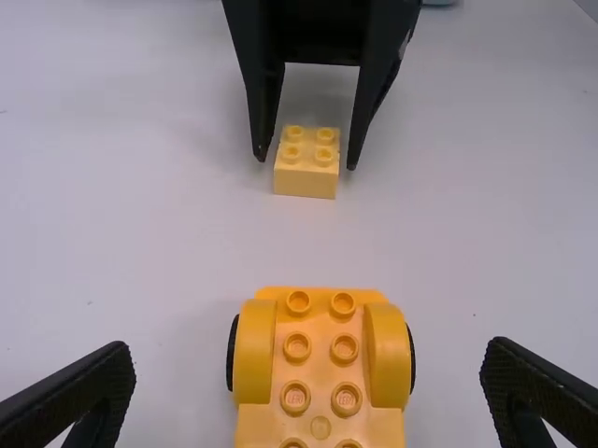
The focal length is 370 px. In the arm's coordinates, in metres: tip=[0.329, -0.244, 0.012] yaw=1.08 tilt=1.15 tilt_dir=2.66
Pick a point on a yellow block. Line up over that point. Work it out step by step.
Yellow block: at (339, 338)
Going straight down, the gripper lands at: (310, 389)
Error right in the image: about 0.011 m
Error up in the image: about 0.016 m
Image right, in the arm's axes = (cos(yaw), sin(yaw)) = (cos(1.08), sin(1.08)) = (0.471, 0.882)
Image up, in the arm's axes = (-sin(yaw), cos(yaw)) = (-0.882, 0.471)
Move = error right * image right + error up * image up = 0.011 * (0.471, 0.882) + 0.016 * (-0.882, 0.471) = (-0.009, 0.017) m
Goal = tip + move = (0.329, -0.244) + (-0.009, 0.017) = (0.320, -0.227) m
Length of the move = sqrt((-0.009)^2 + 0.017^2) = 0.019 m
Already lined up (within 0.02 m)? 0.019 < 0.02, so yes
